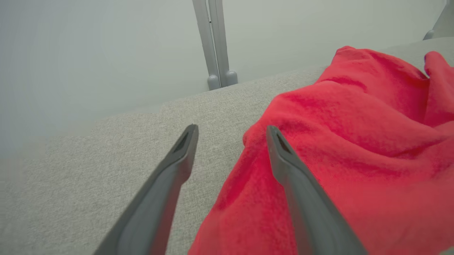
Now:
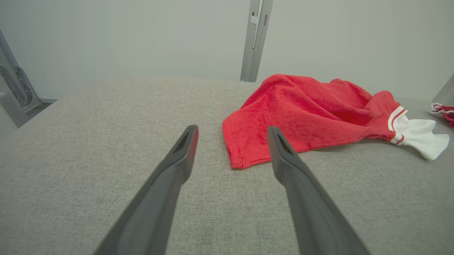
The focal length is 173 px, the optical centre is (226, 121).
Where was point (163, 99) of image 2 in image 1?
[70, 206]
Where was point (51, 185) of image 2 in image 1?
out of view
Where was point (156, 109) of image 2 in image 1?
[55, 247]
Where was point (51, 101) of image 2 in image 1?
out of view
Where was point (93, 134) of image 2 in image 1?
out of view
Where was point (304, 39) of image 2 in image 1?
out of view
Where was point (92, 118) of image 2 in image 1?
out of view
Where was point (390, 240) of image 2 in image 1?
out of view
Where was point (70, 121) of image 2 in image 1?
out of view
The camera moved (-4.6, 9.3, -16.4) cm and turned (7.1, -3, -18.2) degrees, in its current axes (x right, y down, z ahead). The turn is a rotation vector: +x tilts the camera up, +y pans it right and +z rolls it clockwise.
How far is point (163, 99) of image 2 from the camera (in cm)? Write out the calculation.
In image 1: (70, 206)
Lens distortion: too large to triangulate
Estimated depth ≈ 32.3 cm
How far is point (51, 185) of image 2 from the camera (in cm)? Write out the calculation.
In image 1: out of view, so can't triangulate
Estimated depth ≈ 17.7 cm
